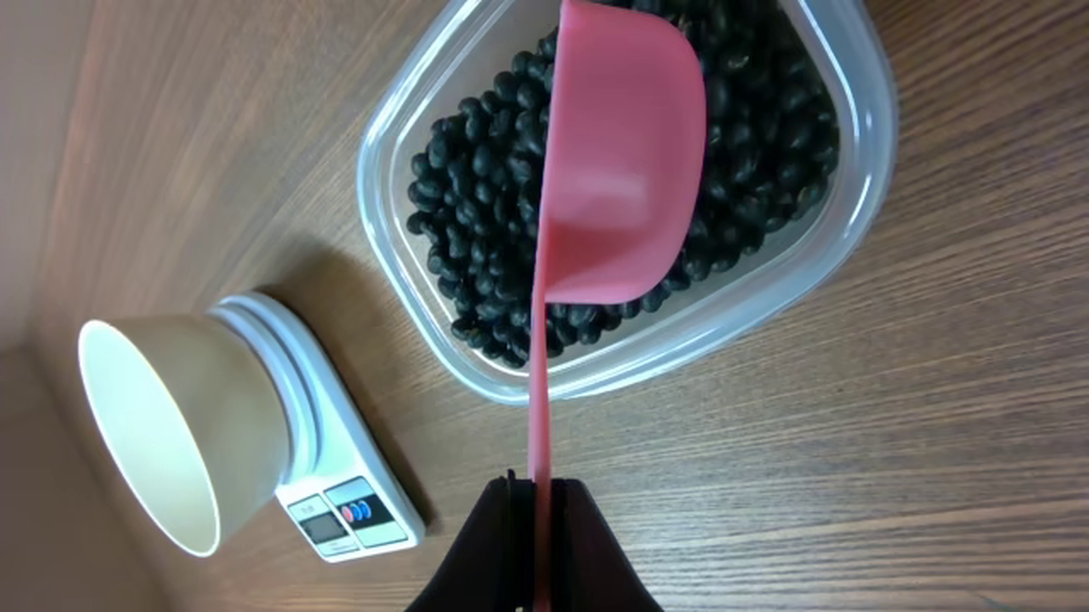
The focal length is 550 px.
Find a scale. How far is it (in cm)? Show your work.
Location: (346, 502)
Opposite edges: (227, 297), (374, 552)
Span in the image = sqrt((374 - 227)^2 + (552 - 297)^2) = 294 px
Actual span ≈ 21.4 cm
Depth = focal length * actual span / span in the image = 550 * 21.4 / 294 = 40.0 cm
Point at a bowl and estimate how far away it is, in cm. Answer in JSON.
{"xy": [482, 31], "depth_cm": 16.4}
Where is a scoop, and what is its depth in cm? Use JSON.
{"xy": [630, 102], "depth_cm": 12.1}
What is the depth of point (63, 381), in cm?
83.5
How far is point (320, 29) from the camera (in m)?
0.293
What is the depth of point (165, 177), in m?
0.442
